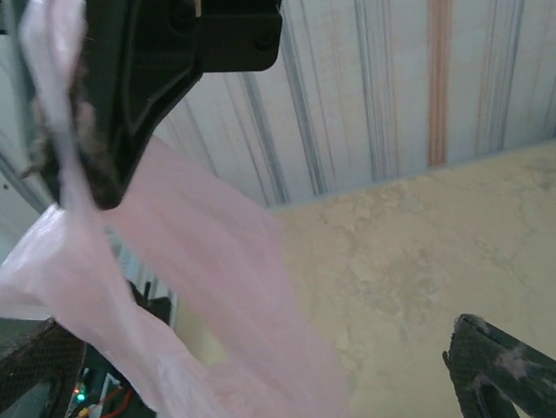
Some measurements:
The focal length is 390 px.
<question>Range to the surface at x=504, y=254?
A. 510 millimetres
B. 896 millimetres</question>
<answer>A</answer>
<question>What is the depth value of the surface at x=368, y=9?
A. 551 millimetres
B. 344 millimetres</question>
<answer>A</answer>
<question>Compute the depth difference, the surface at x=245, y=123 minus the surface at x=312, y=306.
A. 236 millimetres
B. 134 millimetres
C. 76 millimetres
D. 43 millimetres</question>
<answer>B</answer>
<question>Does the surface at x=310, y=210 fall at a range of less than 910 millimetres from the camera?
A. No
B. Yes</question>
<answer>B</answer>
